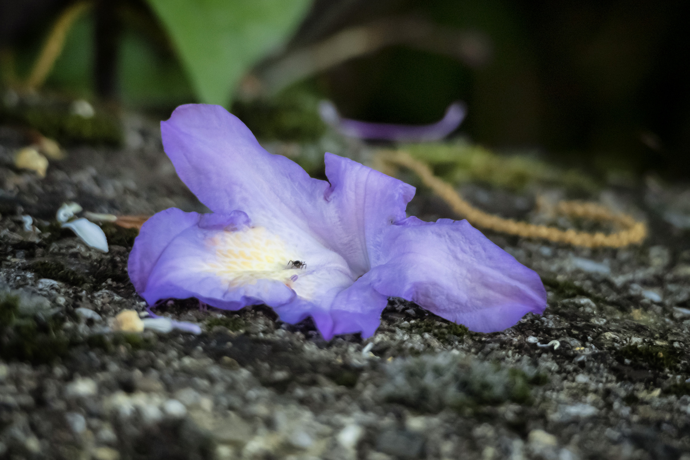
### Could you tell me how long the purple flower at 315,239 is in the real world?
5.4 centimetres

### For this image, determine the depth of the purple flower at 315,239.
11.2 centimetres

